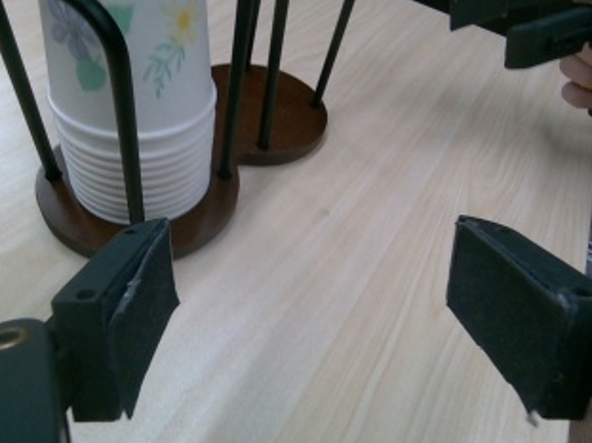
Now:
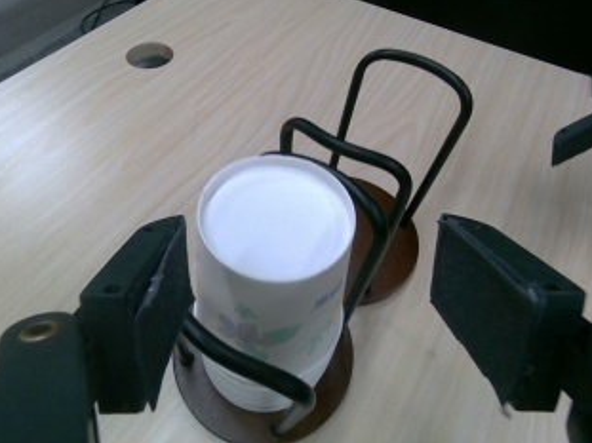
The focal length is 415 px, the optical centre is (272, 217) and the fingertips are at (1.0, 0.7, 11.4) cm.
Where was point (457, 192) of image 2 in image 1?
[374, 101]
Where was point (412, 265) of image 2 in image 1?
[316, 135]
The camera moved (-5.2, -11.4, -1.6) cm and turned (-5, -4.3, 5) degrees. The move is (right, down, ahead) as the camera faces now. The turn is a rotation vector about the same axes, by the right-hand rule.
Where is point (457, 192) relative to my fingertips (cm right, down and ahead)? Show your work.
Same point in image 1: (374, 101)
Lens distortion: small
Without the rotation = (374, 101) rotated by (5, 4.3, -5) degrees = (399, 48)
Shift in y = 48 - 192 = -144 px
Pixels from centre = 48 - 217 = -169 px
Depth = (focal length × move down - pixels from centre × move ahead) / shift = (415 × (-11.4) - (-169) × (-1.6)) / (-144) = (-4731 - 270.4) / (-144) = -5001.4 / (-144) = 34.7 cm
Right of the camera ≈ 15.6 cm
Down from the camera ≈ -2.0 cm
Offset = (right, down, depth) - fingertips = (15.6, -2.0, 34.7) - (1.0, 0.7, 11.4) = (14.6, -2.7, 23.3) cm
Would the fingertips close on that exact spot? no
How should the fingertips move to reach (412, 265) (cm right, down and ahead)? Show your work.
Same point in image 1: (316, 135)
Lens distortion: small
Without the rotation = (316, 135) rotated by (5, 4.3, -5) degrees = (340, 91)
Shift in y = 91 - 265 = -174 px
Pixels from centre = 91 - 217 = -126 px
Depth = (focal length × move down - pixels from centre × move ahead) / shift = (415 × (-11.4) - (-126) × (-1.6)) / (-174) = (-4731 - 201.6) / (-174) = -4932.6 / (-174) = 28.3 cm
Right of the camera = (x - centre x) × depth / focal length = (412 - 272) × 28.3 / 415 = 9.5 cm
Down from the camera = (y - centre y) × depth / focal length = (265 - 217) × 28.3 / 415 = 3.3 cm
Offset = (right, down, depth) - fingertips = (9.5, 3.3, 28.3) - (1.0, 0.7, 11.4) = (8.5, 2.6, 16.9) cm
Would the fingertips close on that exact spot? no
